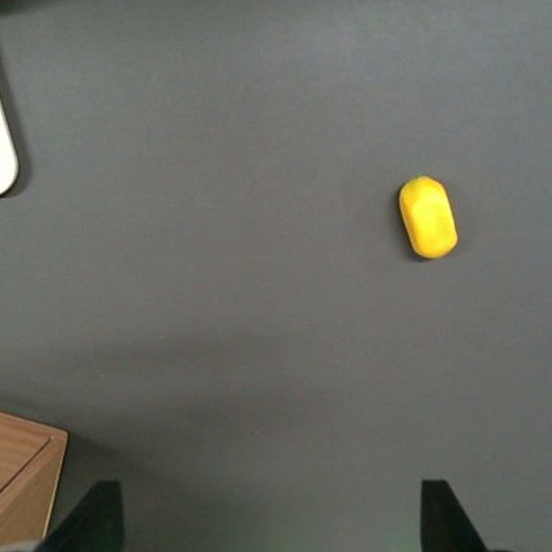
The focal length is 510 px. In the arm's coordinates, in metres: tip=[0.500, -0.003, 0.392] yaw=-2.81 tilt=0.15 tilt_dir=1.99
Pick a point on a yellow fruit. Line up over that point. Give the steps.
Yellow fruit: at (429, 217)
Spot straight below the gripper: (284, 263)
Error right in the picture ≈ 0.140 m
Error up in the picture ≈ 0.049 m
Picture right, in the arm's axes = (cos(yaw), sin(yaw)) = (cos(-2.81), sin(-2.81)) = (-0.946, -0.326)
Picture up, in the arm's axes = (-sin(yaw), cos(yaw)) = (0.326, -0.946)
Move = error right × picture right + error up × picture up = 0.140 × (-0.946, -0.326) + 0.049 × (0.326, -0.946) = (-0.116, -0.092) m
Goal = tip + move = (0.500, -0.003) + (-0.116, -0.092) = (0.384, -0.095) m
Length of the move = √((-0.116)² + (-0.092)²) = 0.148 m
Lined up before moving (within 0.02 m)? 0.148 ≥ 0.02, so no
